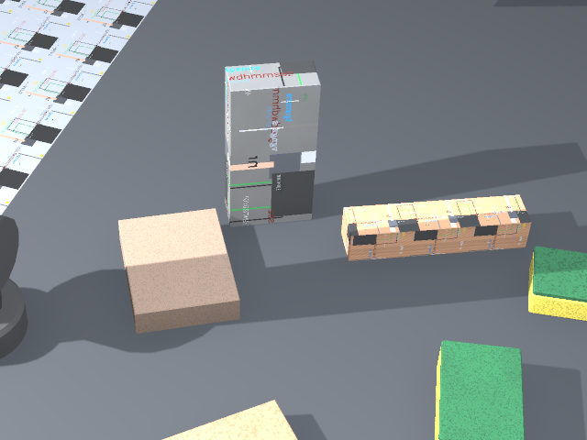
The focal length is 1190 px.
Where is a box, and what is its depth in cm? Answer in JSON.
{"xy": [435, 227], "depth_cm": 117.7}
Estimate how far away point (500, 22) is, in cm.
151.2
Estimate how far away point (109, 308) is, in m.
1.132
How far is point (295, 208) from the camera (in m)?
1.217
